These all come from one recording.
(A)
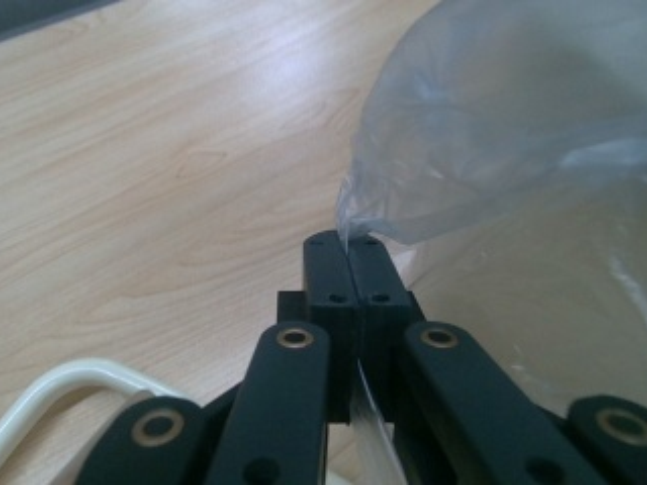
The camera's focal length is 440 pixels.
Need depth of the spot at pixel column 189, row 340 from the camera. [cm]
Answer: 19.1
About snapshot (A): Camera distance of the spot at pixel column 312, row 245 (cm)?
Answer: 11.2
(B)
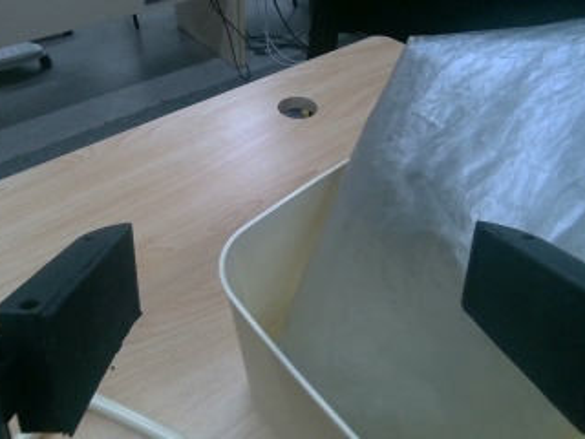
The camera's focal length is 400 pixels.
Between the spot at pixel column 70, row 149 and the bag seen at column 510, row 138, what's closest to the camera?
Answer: bag seen at column 510, row 138
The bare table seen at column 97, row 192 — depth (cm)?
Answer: 38.0
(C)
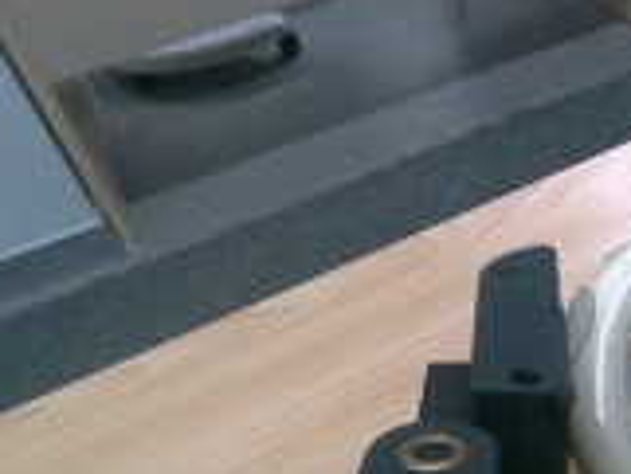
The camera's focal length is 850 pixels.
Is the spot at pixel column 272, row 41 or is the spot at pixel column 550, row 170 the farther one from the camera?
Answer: spot at pixel column 272, row 41
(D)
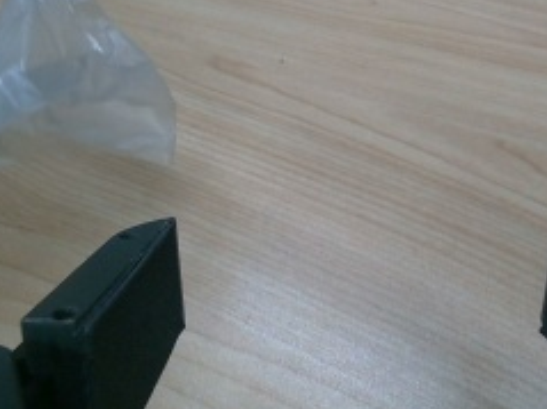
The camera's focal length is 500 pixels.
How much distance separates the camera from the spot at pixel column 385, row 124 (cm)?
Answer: 17.7
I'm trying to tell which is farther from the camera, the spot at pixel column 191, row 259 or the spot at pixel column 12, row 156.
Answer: spot at pixel column 12, row 156
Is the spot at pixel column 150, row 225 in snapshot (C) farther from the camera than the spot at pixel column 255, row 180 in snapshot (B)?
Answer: Yes
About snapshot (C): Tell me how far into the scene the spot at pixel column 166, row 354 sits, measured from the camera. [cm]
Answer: 46.7
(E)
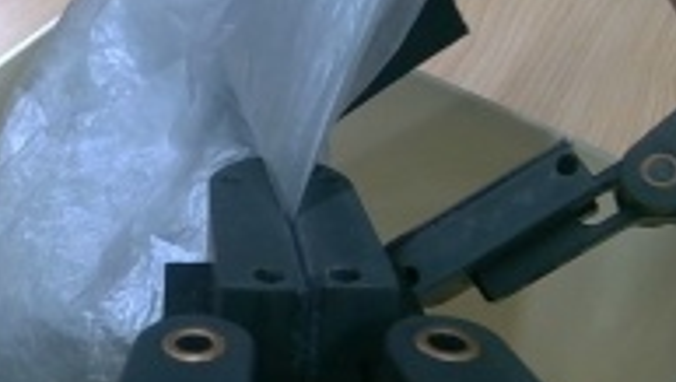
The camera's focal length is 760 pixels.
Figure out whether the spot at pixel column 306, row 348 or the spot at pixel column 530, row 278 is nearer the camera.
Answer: spot at pixel column 306, row 348
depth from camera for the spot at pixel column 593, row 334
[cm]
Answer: 20.7
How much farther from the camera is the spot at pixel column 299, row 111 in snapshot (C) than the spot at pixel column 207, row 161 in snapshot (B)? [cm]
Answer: 139.9
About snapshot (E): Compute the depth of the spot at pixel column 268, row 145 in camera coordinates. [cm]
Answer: 10.3
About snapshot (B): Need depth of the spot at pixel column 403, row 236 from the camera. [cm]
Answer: 15.3
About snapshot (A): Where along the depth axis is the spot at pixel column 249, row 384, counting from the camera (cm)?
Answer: 6.2
